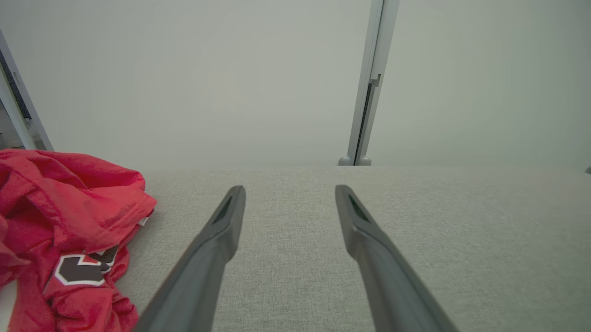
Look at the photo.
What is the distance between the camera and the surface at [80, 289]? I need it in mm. 163 mm
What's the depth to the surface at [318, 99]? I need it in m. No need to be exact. 0.68 m
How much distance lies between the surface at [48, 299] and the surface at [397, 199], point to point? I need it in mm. 382 mm
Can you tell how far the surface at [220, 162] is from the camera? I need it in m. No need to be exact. 0.76 m
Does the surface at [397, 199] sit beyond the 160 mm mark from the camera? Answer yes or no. yes
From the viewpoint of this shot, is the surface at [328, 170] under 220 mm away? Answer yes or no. no
